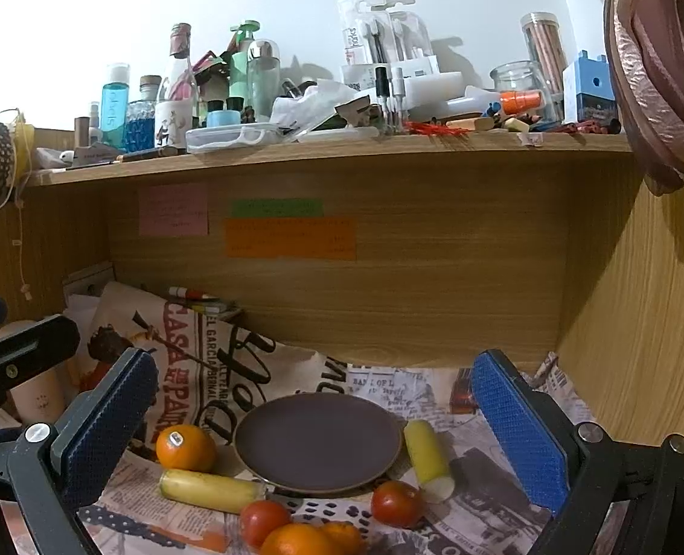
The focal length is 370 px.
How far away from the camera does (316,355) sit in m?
0.55

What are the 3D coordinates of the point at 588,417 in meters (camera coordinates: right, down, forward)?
(0.301, 0.174, 0.357)

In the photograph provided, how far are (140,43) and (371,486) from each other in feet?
2.61

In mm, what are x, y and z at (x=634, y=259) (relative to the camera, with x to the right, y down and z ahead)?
(295, -11, 288)

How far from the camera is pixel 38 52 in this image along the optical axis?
0.57 meters

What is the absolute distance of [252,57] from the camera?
0.40m

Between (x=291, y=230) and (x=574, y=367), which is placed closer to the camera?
(x=574, y=367)

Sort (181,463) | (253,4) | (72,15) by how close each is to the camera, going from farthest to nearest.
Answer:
(72,15), (253,4), (181,463)

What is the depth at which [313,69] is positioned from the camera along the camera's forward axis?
1.635 ft

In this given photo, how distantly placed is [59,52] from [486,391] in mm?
996

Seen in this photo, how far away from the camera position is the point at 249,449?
1.284 feet

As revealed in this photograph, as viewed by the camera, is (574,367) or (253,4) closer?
(574,367)

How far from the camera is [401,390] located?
549 mm

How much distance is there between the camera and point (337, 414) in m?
0.47

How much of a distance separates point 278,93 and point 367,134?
18.4 centimetres

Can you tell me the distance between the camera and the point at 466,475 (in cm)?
35.4

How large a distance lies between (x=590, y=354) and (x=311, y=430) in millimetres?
364

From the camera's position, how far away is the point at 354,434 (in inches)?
17.08

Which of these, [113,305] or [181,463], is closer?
[181,463]

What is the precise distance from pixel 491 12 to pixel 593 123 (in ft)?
1.02

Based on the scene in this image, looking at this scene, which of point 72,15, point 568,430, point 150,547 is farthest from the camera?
point 72,15

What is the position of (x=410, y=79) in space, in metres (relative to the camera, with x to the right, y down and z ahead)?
(0.066, -0.180, 0.306)

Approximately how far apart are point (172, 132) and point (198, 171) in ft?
0.22
